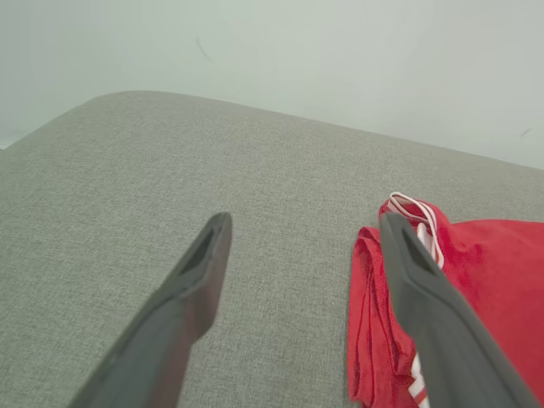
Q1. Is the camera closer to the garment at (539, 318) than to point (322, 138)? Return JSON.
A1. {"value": true}

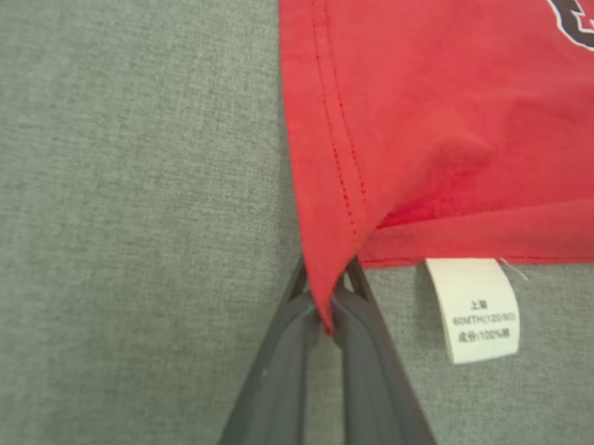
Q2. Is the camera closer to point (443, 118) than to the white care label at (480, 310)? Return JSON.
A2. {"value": false}

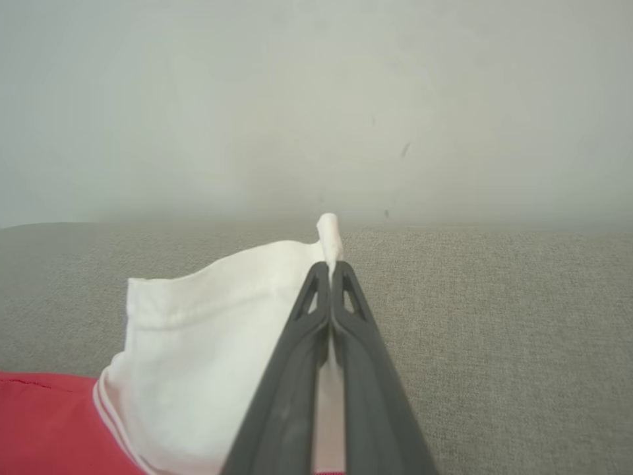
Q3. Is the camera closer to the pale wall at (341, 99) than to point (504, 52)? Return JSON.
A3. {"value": false}

